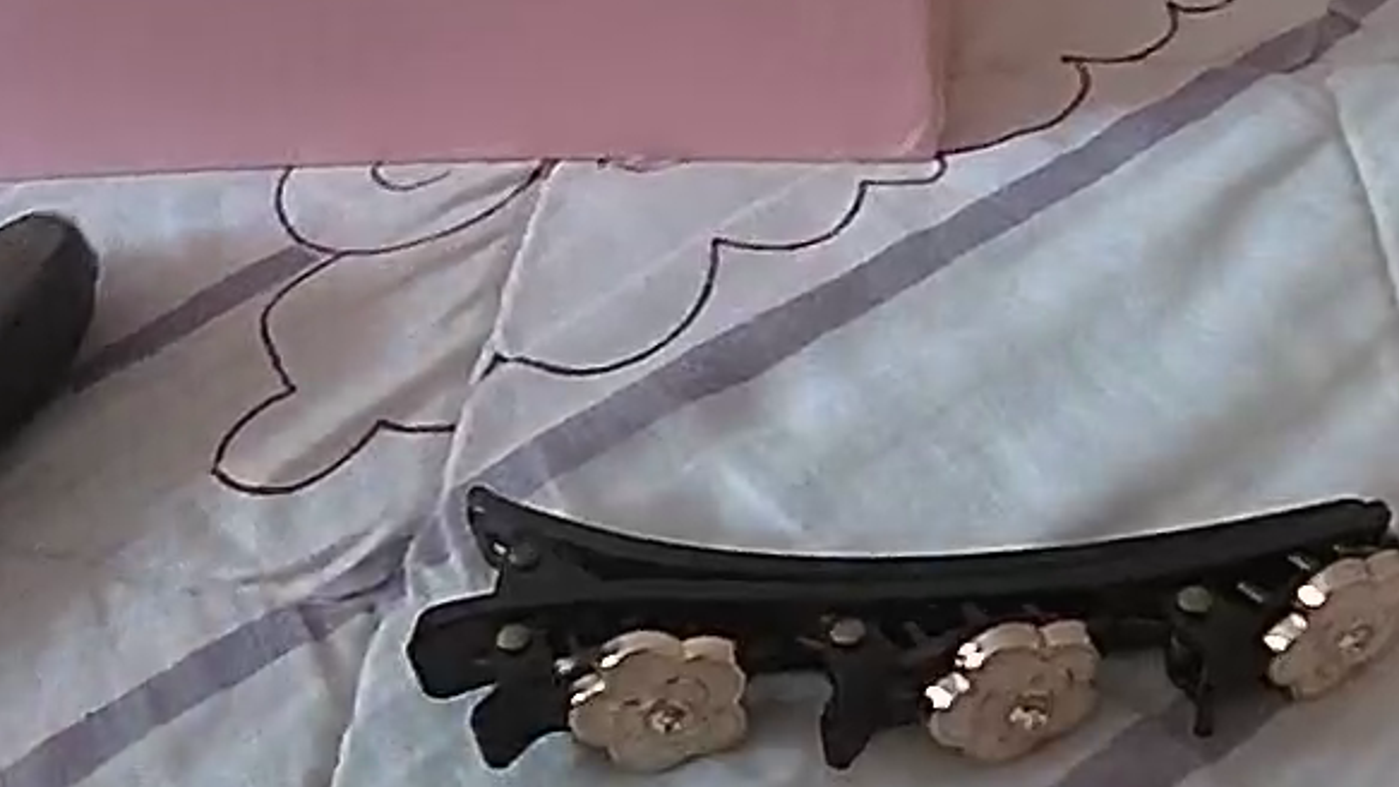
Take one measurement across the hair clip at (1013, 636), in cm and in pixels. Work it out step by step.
Real size ≈ 9.0 cm
Endpoints: (416, 627), (1388, 643)
Size in pixels = √((1388 - 416)² + (643 - 627)²) = 972 px
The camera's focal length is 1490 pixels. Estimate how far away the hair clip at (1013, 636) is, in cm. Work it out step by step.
Distance = focal length × real size / size in pixels = 1490 × 9.0 / 972 = 13.8 cm
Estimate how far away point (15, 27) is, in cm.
19.5
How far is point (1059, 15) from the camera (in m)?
0.209
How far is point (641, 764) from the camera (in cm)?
13.3
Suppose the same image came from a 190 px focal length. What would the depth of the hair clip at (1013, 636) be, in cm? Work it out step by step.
Distance = focal length × real size / size in pixels = 190 × 9.0 / 972 = 1.8 cm
